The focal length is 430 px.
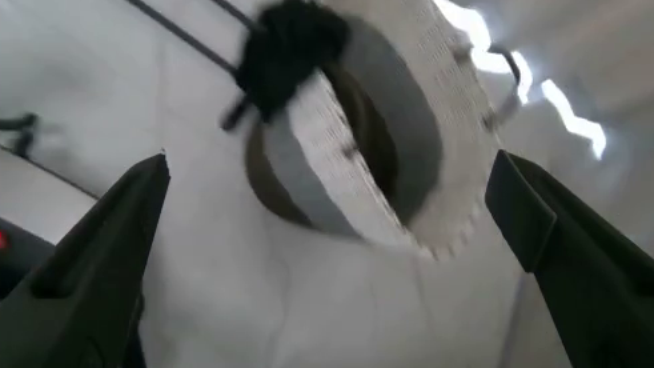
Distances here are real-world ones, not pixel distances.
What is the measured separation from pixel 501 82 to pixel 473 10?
244 mm

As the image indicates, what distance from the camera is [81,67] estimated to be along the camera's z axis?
3.038 ft

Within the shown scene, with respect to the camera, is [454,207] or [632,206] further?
[632,206]

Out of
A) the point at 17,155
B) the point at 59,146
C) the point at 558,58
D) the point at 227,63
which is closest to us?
the point at 17,155

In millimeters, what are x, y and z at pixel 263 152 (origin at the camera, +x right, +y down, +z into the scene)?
(-136, -66, 901)

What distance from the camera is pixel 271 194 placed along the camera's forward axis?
3.113 feet

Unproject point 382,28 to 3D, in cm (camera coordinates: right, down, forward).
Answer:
(11.2, -31.5, 87.5)

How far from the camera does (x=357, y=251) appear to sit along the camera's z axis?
1.099 meters

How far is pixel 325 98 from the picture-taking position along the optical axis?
0.626 m

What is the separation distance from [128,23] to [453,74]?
753mm

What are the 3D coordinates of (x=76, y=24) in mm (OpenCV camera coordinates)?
(-577, -367, 940)

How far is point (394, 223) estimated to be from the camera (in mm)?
644

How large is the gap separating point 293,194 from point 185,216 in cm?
26.9

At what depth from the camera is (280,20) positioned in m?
0.565

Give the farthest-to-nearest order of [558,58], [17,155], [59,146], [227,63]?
[558,58], [227,63], [59,146], [17,155]

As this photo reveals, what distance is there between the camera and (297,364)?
3.222ft

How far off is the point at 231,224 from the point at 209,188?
3.80 inches

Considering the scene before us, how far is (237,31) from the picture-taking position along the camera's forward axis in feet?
3.597

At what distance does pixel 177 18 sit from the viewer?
104.1cm

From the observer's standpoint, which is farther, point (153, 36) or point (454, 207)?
point (153, 36)

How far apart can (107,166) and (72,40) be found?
304 mm

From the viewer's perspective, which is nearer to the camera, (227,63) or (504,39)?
(227,63)

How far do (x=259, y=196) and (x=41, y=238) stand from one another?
48.0cm
